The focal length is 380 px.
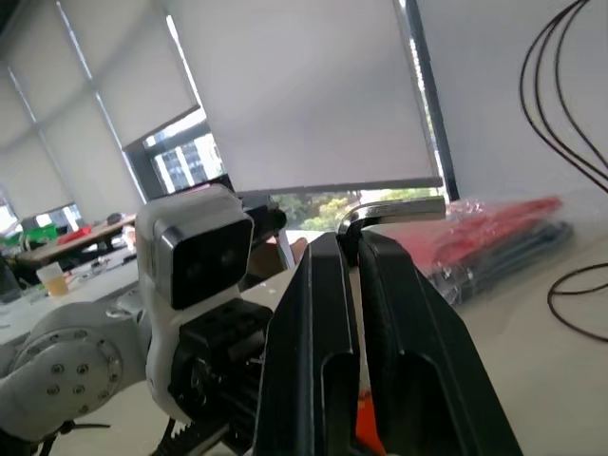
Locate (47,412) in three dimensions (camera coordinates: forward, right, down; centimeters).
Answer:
(20.5, -13.9, 10.2)

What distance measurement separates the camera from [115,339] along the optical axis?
0.215 metres

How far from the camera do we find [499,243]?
0.472 meters

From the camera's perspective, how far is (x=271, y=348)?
0.065m

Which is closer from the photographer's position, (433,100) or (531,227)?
(531,227)

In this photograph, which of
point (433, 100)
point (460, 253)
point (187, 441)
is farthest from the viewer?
point (433, 100)

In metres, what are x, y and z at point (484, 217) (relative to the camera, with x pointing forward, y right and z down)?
(0.502, 0.247, -0.014)

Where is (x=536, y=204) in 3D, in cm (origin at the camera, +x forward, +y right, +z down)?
(50.8, 32.0, -3.0)

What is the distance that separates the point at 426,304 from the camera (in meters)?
0.067

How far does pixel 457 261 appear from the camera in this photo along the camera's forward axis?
452 mm

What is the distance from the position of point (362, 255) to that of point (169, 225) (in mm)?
95

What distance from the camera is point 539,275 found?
1.484 feet

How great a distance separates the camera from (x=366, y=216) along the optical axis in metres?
0.094

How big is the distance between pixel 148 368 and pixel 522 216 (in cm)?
49.0

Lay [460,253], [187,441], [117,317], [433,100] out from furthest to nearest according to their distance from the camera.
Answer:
[433,100]
[460,253]
[117,317]
[187,441]

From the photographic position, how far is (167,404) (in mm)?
181

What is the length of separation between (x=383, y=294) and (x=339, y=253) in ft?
0.050

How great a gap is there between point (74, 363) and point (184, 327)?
0.080 meters

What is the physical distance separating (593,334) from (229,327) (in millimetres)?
339

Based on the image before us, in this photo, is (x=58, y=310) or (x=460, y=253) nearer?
(x=58, y=310)

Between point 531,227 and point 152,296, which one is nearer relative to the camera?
point 152,296

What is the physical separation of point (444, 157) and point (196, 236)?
105.0 centimetres

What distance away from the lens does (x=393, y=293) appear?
0.068 meters
